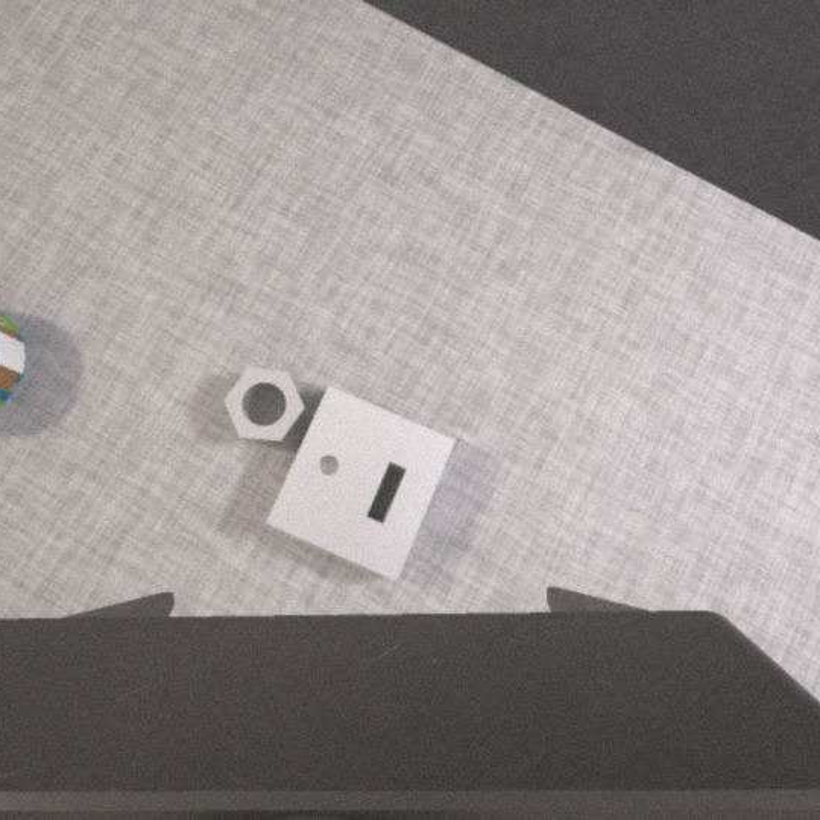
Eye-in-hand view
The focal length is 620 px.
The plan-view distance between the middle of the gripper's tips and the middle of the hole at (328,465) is 4 centimeters.
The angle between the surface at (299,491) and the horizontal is 0 degrees.
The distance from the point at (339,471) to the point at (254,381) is 6 centimeters.
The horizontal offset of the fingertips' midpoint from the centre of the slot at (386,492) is 3 centimeters.
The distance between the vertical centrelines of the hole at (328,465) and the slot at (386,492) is 3 centimeters.
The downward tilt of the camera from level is 80 degrees.
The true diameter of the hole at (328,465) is 1 centimeter.
